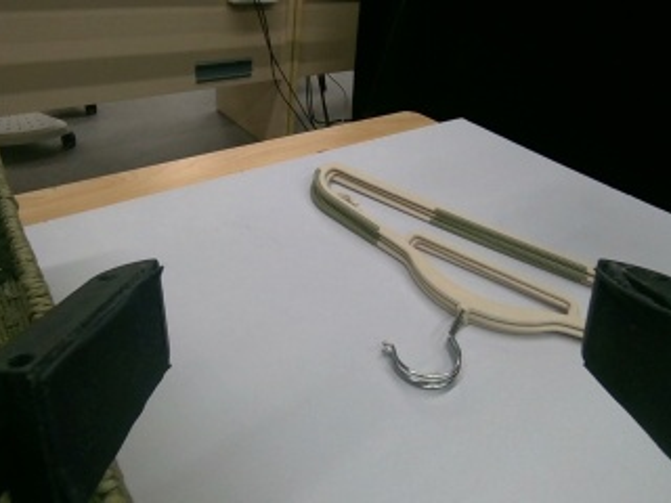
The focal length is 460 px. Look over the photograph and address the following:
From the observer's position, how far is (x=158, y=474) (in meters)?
0.237

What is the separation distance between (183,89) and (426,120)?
1.028 metres

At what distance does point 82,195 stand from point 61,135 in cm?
149.6

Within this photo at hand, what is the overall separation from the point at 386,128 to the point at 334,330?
446 millimetres

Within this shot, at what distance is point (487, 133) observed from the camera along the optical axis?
680 mm

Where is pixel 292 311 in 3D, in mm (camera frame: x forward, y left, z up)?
(345, 33, -45)

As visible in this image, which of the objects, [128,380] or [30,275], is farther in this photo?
[30,275]

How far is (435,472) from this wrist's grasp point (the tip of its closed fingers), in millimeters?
192

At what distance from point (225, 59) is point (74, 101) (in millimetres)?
487

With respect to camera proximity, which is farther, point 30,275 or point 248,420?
point 248,420

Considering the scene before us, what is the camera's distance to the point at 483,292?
15.33 inches

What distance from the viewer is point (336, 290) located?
36.9cm

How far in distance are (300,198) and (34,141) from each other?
5.168ft

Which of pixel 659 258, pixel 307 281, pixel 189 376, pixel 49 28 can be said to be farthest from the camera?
pixel 49 28

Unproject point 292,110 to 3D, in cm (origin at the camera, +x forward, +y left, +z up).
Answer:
(176.5, 16.8, 55.0)

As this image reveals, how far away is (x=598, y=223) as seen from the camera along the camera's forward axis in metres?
0.504

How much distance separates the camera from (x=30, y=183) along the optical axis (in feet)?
4.942

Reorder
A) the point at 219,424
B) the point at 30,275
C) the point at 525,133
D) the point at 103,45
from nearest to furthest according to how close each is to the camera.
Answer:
the point at 30,275, the point at 219,424, the point at 525,133, the point at 103,45

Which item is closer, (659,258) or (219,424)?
(219,424)

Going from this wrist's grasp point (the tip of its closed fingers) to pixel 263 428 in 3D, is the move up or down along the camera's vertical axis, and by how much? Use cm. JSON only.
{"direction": "down", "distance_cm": 9.6}

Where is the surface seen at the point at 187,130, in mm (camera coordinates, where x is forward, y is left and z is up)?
(1955, 640, 522)

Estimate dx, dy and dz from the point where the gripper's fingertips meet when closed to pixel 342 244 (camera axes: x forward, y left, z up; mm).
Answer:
(307, 1, 14)

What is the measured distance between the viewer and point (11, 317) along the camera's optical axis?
0.998ft

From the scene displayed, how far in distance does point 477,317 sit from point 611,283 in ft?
0.922

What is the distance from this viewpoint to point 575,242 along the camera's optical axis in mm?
468

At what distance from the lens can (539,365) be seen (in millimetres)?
330

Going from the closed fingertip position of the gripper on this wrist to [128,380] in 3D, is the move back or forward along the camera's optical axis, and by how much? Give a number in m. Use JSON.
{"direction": "back", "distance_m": 0.036}
